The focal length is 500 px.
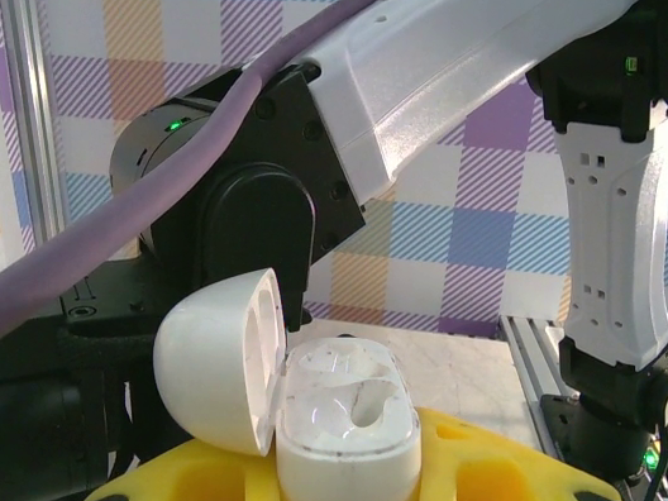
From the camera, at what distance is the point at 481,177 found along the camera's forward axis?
0.705 metres

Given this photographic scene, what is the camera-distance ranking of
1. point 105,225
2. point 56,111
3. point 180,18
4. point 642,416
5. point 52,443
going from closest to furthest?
point 105,225 < point 52,443 < point 642,416 < point 180,18 < point 56,111

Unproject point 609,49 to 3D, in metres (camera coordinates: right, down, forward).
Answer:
(0.147, -0.107, 0.260)

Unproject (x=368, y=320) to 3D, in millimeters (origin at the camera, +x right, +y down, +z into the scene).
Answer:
(56, 113, 798)

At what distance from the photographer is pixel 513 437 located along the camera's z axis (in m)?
0.492

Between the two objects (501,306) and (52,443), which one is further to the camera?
(501,306)

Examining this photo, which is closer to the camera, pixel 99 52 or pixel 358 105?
pixel 358 105

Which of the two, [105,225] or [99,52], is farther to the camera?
[99,52]

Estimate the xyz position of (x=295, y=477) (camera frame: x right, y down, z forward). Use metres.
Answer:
(-0.005, 0.031, 0.068)

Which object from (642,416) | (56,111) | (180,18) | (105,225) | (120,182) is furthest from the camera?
(56,111)

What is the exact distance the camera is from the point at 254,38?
696 mm

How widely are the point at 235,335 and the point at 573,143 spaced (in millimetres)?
302

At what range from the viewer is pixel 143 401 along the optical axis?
173 mm

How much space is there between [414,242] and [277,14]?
37.5cm

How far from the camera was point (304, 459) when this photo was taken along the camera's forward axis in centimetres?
6.7

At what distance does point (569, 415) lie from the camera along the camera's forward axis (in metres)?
0.515

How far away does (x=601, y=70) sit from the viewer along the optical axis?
27.0 centimetres

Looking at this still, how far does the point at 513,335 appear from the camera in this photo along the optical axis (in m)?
0.700

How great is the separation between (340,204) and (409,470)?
0.110m

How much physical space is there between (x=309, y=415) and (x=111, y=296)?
0.104 meters

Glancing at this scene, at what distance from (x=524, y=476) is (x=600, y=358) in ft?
1.268

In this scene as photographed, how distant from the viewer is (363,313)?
795 mm

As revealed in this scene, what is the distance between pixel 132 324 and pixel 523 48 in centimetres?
18.2
